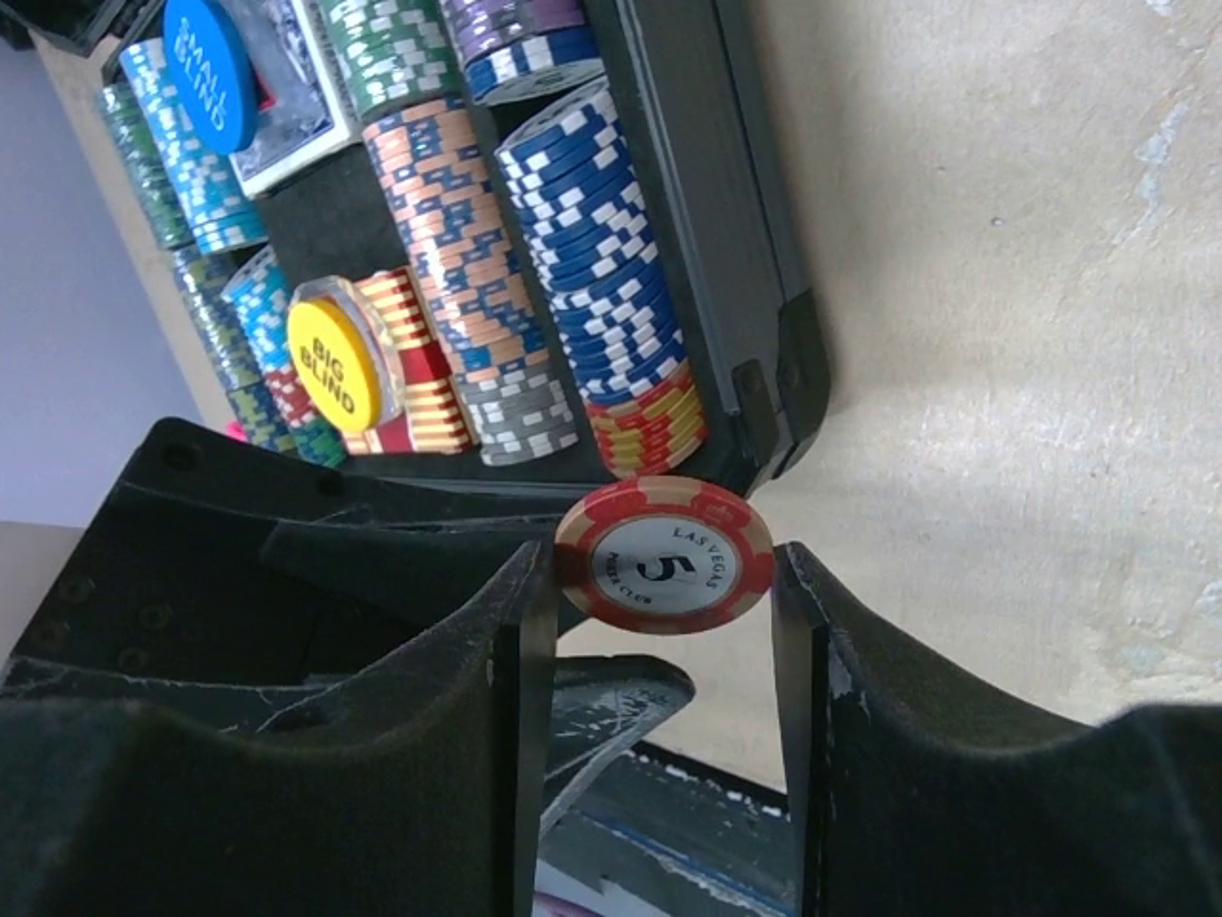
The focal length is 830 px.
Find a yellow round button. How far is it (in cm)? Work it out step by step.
Location: (331, 352)
Edge pixels: (310, 301), (362, 430)
Span in the image = √((362 − 310)² + (430 − 301)²) = 139 px
Real span ≈ 4.7 cm
Distance = focal length × real span ÷ span in the image = 830 × 4.7 ÷ 139 = 28.1 cm
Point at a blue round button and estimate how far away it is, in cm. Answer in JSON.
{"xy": [207, 62], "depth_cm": 26.4}
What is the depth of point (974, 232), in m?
0.20
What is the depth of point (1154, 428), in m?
0.20
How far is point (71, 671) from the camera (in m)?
0.15
